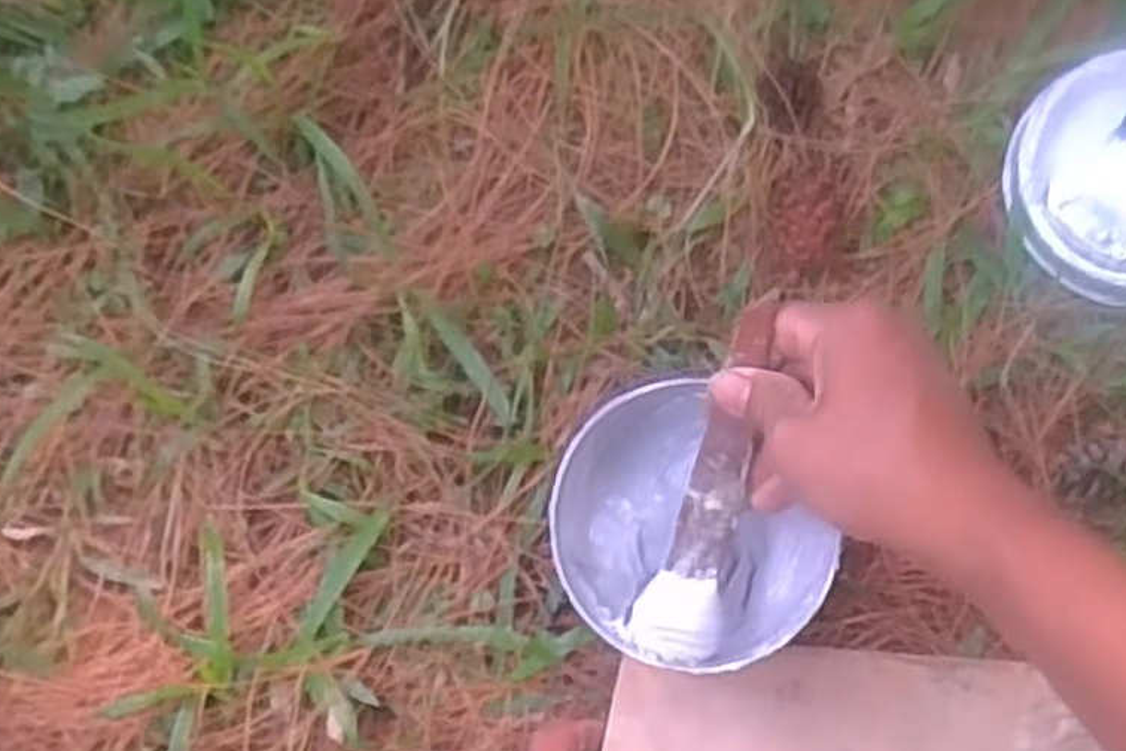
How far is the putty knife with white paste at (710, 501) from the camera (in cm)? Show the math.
Edges: (778, 303), (649, 653)
Actual size: about 16.0 cm
Size in the image = sqrt((778 - 649)^2 + (653 - 303)^2) = 373 px
Focal length: about 1080 px
Distance from the camera = focal length * actual size / size in the image = 1080 * 16.0 / 373 = 46.3 cm
